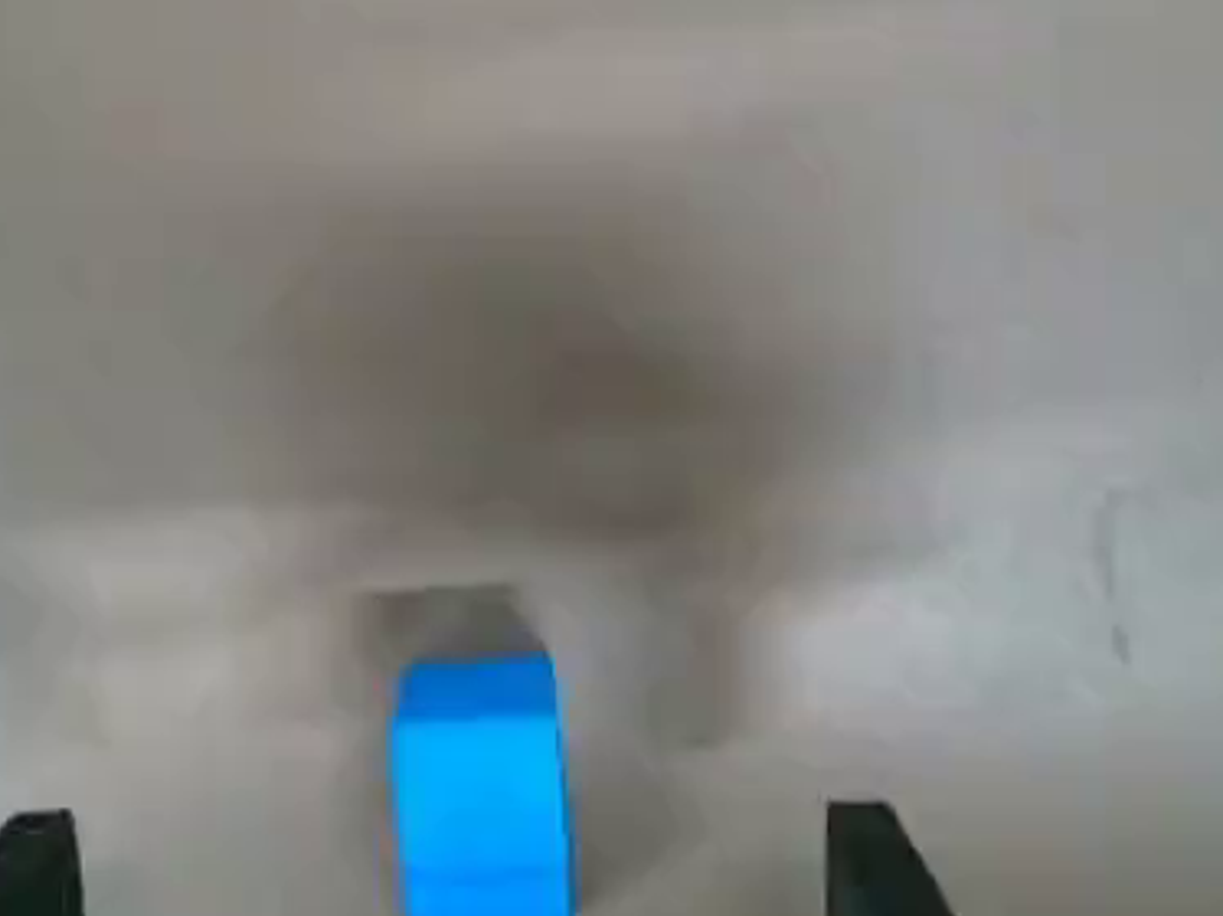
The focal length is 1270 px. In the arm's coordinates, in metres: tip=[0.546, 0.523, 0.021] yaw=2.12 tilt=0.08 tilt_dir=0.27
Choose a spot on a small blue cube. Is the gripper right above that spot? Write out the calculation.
Small blue cube: pixel (475, 724)
Going straight down, the gripper lands at: (464, 812)
Gap right in the image ≈ 0.002 m
Gap up in the image ≈ 0.017 m
Image right, in the arm's axes = (cos(yaw), sin(yaw)) = (cos(2.12), sin(2.12)) = (-0.522, 0.853)
Image up, in the arm's axes = (-sin(yaw), cos(yaw)) = (-0.853, -0.522)
Move = gap right × image right + gap up × image up = 0.002 × (-0.522, 0.853) + 0.017 × (-0.853, -0.522) = (-0.016, -0.007) m
Goal = tip + move = (0.546, 0.523) + (-0.016, -0.007) = (0.530, 0.516) m
Distance to move = √((-0.016)² + (-0.007)²) = 0.017 m
Lined up (within 0.02 m)? 0.017 < 0.02, so yes
